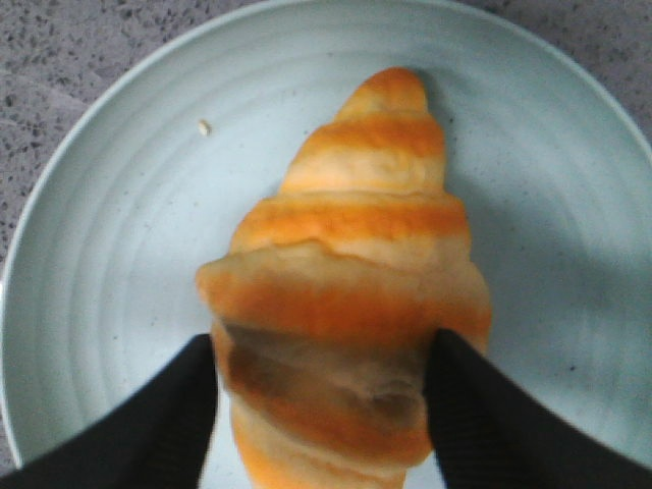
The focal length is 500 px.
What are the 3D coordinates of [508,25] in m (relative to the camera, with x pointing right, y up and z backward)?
(0.051, 0.059, -0.142)

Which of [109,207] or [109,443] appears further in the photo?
[109,207]

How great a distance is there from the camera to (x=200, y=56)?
14.2cm

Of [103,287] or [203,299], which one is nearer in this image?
[203,299]

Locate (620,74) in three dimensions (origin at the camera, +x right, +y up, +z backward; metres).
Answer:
(0.099, 0.054, -0.170)

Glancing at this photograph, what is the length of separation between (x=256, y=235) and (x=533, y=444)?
0.081 metres

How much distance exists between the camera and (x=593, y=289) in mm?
169

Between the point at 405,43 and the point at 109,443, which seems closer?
the point at 109,443

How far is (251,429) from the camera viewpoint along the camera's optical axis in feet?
0.440

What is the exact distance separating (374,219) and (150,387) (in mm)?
64

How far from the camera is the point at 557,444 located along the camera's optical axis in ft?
0.232

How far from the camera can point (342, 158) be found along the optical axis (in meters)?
0.133

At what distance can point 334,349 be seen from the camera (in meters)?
0.118

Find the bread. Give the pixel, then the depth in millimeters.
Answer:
(346, 265), 121 millimeters

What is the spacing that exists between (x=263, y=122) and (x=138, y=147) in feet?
0.127

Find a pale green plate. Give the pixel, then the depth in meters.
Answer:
(123, 256), 0.158 meters

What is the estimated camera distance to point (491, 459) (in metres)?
0.077

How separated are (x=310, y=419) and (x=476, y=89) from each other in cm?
11.0

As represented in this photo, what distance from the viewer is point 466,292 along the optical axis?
0.132 metres
